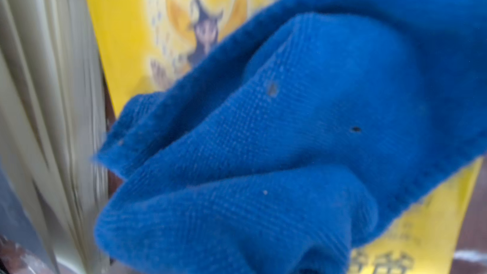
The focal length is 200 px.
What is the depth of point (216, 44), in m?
0.074
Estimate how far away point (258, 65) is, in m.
0.069
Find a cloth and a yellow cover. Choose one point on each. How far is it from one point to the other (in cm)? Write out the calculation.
Cloth: at (373, 81), depth ≈ 6.1 cm
Yellow cover: at (167, 3), depth ≈ 7.5 cm
Gap in the image plane ≈ 7.6 cm
Depth gap = 7.5 − 6.1 = 1.4 cm
Distance = √(gap in the image plane² + depth gap²) = √(7.6² + 1.4²) = 7.7 cm
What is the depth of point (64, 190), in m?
0.118
